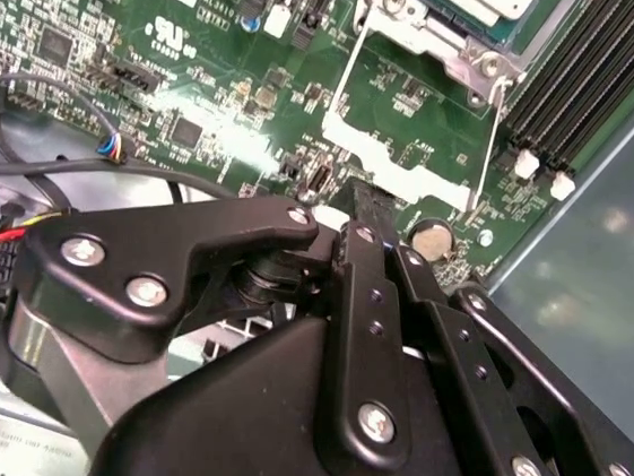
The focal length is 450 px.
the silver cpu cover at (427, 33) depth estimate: 7 inches
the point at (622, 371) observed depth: 9 inches
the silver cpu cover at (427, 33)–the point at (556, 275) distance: 5 inches
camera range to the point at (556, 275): 8 inches
